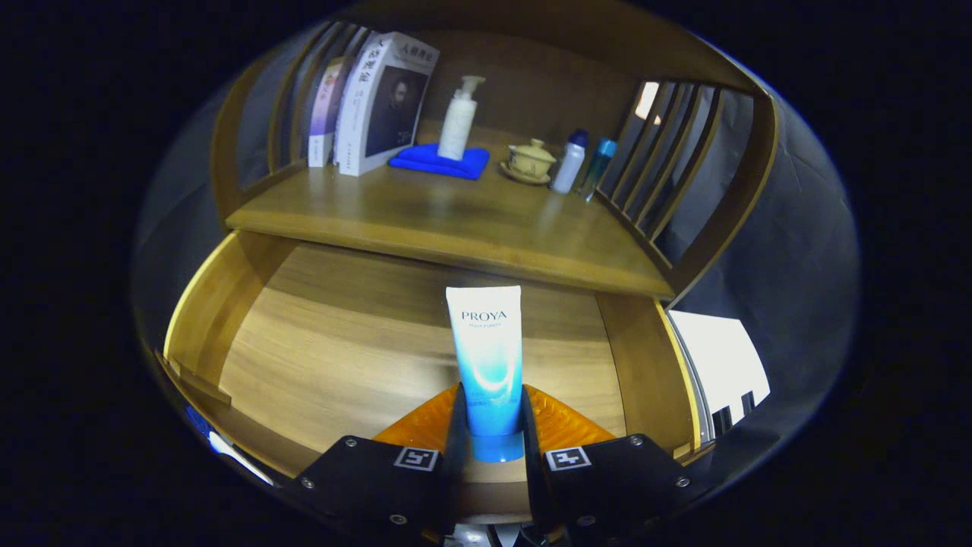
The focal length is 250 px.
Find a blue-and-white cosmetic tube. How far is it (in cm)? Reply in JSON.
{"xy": [484, 308], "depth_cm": 11.5}
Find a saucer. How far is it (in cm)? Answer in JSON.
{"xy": [511, 173], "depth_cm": 35.5}
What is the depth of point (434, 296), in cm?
30.3
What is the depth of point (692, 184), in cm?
21.7
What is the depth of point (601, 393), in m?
0.248
